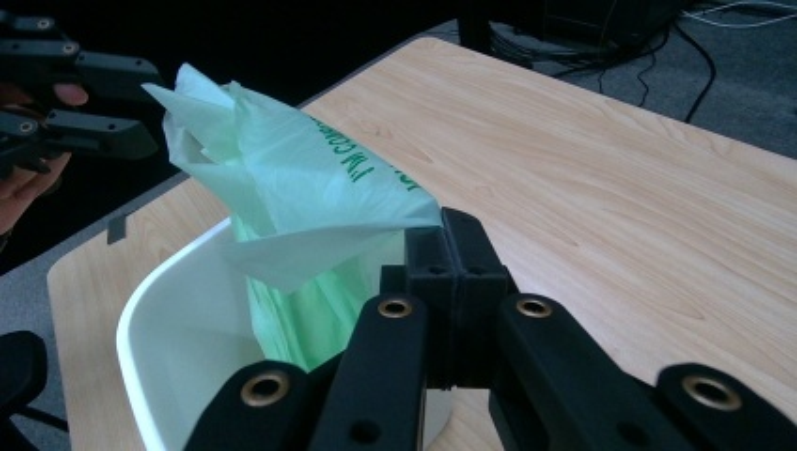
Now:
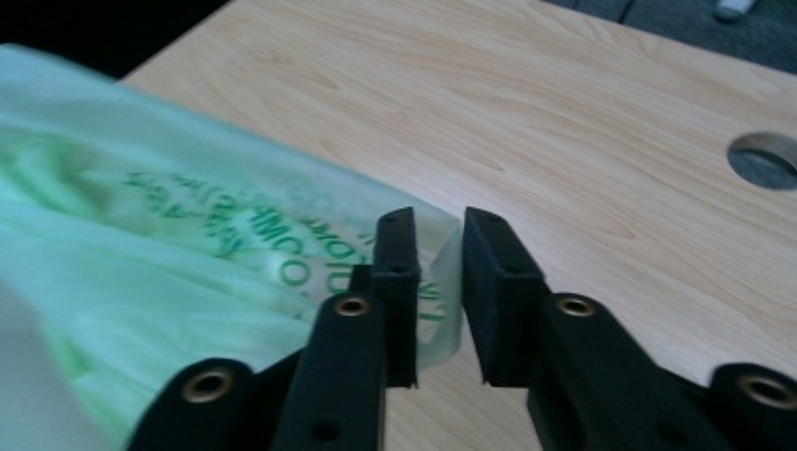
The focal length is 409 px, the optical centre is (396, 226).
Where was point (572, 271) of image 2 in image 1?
[643, 344]
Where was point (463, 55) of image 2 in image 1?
[543, 142]
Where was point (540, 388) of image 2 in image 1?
on the gripper
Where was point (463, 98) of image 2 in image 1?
[542, 179]
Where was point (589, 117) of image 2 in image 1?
[660, 205]
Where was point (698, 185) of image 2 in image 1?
[769, 277]
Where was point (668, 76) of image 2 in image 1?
[738, 174]
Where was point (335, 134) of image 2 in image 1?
hidden
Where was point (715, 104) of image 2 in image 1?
[787, 203]
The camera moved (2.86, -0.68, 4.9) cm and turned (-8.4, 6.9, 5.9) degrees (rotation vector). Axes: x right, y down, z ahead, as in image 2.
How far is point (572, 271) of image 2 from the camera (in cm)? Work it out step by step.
Same point in image 1: (643, 344)
Lens distortion: small
With the camera's turn undone = (643, 344) rotated by (8.4, -6.9, -5.9) degrees = (582, 255)
Parallax in y = 255 − 271 = -16 px
Pixels from centre = 255 − 226 = 29 px
Depth = (focal length × move down − pixels from centre × move ahead) ÷ parallax = (409 × (-0.68) − 29 × 4.9) ÷ (-16) = (-278.12 − 142.1) ÷ (-16) = -420.22 ÷ (-16) = 26.3 cm
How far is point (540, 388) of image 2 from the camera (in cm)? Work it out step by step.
Same point in image 1: it moves with the camera, so can't triangulate
Depth ≈ 7.3 cm
